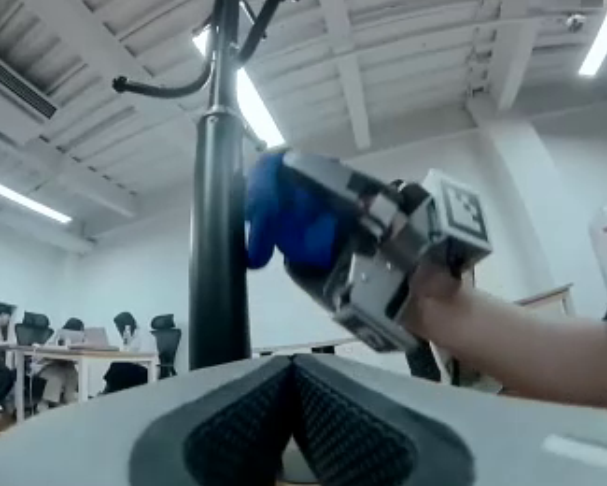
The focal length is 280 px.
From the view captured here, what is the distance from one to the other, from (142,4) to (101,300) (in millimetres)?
4062

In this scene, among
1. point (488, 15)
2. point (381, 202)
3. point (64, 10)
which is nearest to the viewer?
point (381, 202)

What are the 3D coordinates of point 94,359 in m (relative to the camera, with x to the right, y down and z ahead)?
(-1.540, 0.902, 1.737)

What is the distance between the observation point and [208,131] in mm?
273

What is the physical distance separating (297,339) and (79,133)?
346.7 centimetres

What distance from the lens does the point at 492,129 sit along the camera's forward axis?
270.5cm

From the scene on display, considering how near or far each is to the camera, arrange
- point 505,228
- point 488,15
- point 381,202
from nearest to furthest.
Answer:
point 381,202
point 488,15
point 505,228

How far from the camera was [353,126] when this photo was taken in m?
2.857

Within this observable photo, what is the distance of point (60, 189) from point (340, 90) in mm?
4174

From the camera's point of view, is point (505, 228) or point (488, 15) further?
point (505, 228)

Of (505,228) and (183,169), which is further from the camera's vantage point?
(183,169)

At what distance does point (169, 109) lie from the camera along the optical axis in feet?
7.935

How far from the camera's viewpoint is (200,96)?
8.211 feet

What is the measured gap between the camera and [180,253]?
362.1 centimetres

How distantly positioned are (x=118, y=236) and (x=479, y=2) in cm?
544.5

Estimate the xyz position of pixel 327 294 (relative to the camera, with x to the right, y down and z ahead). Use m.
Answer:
(0.020, 0.042, 0.228)

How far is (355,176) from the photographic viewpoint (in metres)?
0.222

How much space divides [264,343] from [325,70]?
2960 millimetres

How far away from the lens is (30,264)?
3.461 metres

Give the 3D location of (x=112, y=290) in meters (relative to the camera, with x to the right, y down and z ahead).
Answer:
(-2.900, 0.775, 3.797)

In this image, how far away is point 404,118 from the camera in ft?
10.362

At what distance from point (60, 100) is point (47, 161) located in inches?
36.74

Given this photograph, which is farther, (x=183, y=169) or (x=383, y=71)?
(x=183, y=169)
